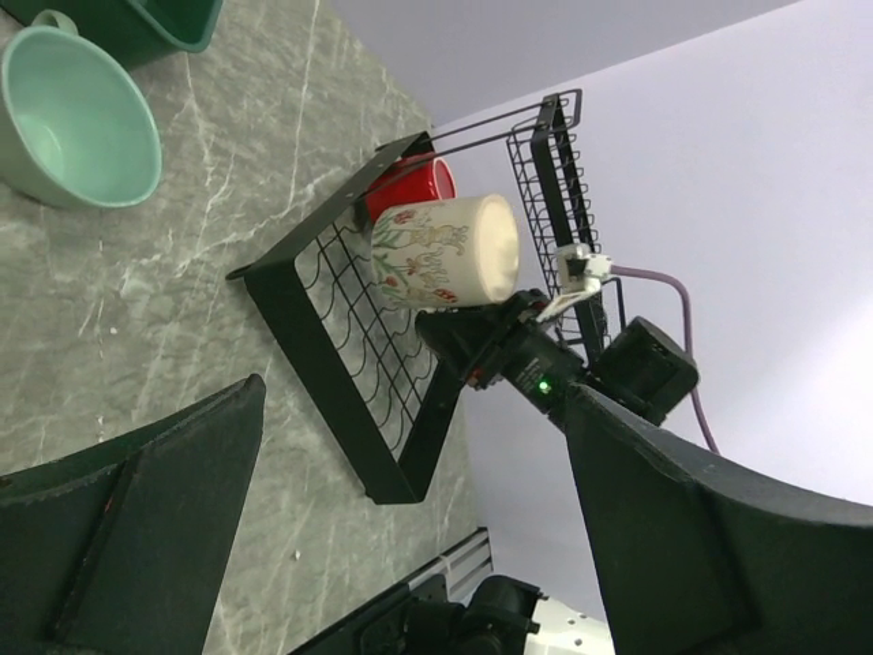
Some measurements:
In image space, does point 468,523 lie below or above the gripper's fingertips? Below.
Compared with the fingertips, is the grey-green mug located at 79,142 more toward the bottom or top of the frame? Top.
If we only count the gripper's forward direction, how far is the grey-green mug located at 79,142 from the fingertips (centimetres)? 21.2 centimetres.
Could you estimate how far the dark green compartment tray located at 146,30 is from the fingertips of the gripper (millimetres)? 303 millimetres.
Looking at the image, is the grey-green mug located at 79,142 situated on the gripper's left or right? Left.
